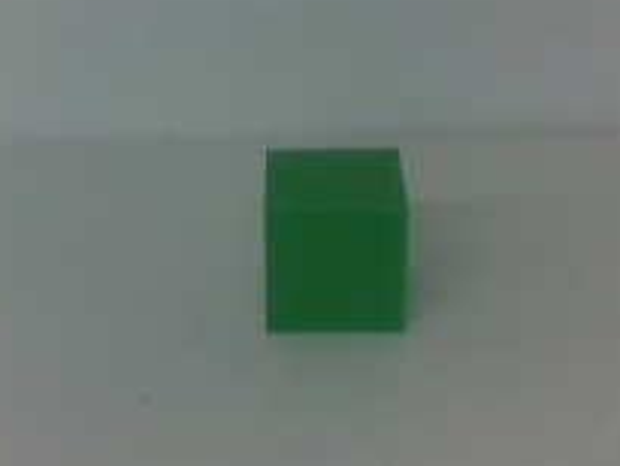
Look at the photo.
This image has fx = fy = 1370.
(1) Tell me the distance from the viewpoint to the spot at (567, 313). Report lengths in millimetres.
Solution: Roughly 528 millimetres.
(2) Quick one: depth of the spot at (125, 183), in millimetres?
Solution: The camera is 615 millimetres from the spot at (125, 183).
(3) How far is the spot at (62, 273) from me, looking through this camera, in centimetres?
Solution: I'd say 54 centimetres.
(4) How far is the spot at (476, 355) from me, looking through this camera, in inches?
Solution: The camera is 20 inches from the spot at (476, 355).
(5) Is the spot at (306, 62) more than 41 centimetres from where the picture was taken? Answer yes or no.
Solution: yes
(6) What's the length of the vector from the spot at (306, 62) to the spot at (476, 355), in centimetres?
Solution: The distance is about 20 centimetres.
